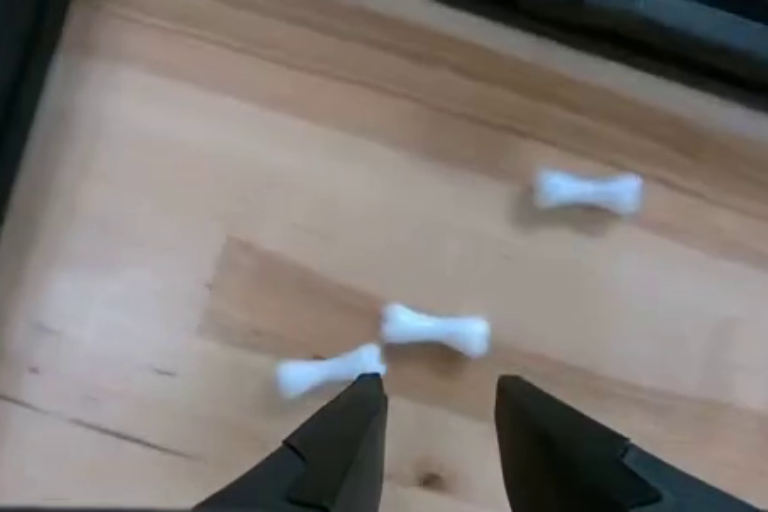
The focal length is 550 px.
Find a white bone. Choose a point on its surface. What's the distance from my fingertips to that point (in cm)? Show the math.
Where the fingertips would meet: at (448, 404), depth ~ 11.0 cm
White bone: at (464, 332), depth ~ 12.7 cm
Ahead = object depth - fingertip depth = 12.7 - 11.0 = 1.7 cm
Right of the fingertips ~ 0.5 cm
Down from the fingertips ~ -1.4 cm
Total distance = sqrt(ahead**2 + right**2 + down**2) = sqrt(1.7**2 + 0.5**2 + (-1.4)**2) = 2.3 cm
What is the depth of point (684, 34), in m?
0.121
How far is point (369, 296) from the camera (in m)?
0.127
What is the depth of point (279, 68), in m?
0.124
